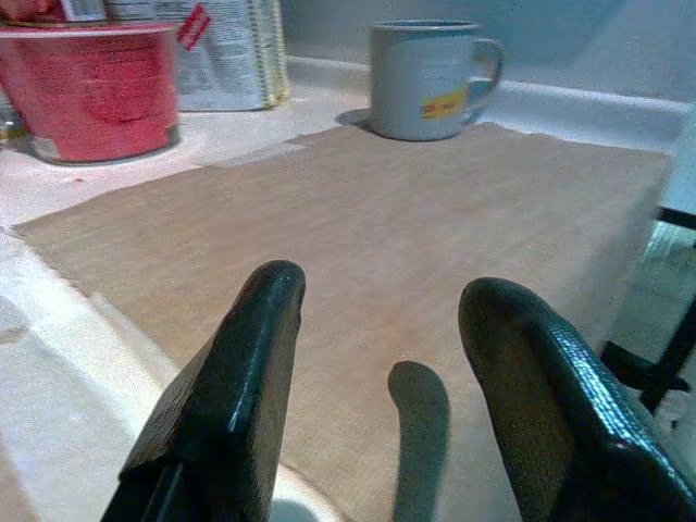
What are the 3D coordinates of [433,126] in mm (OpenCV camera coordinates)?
(63, -103, 343)

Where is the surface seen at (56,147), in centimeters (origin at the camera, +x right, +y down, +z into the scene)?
(-20.6, -7.8, 30.4)

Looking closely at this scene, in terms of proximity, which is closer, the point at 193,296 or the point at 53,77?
the point at 193,296

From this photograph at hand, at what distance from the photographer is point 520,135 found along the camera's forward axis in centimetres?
36.1

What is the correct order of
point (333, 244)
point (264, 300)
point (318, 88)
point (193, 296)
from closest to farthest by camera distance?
1. point (264, 300)
2. point (193, 296)
3. point (333, 244)
4. point (318, 88)

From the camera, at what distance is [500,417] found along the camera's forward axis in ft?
0.293

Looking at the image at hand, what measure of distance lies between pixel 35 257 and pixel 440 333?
0.596 feet

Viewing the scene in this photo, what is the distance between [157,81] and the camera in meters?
0.315

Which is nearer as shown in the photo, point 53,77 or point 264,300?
point 264,300

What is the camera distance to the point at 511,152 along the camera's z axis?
0.324 m

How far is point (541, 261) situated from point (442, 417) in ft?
0.336

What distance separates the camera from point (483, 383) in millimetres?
99

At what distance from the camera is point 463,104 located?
0.350 metres

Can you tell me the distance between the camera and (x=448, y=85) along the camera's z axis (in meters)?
0.330

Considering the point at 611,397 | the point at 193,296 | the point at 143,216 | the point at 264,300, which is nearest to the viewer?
the point at 611,397

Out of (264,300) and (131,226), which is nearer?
(264,300)

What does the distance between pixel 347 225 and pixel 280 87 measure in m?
0.306

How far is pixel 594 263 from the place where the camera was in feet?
0.668

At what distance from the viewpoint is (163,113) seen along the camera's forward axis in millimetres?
330

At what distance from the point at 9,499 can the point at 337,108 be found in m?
0.411

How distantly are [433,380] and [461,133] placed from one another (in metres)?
0.281

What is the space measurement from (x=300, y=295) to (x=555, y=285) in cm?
12.5

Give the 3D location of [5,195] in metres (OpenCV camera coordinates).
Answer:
(-0.208, -0.038, 0.263)
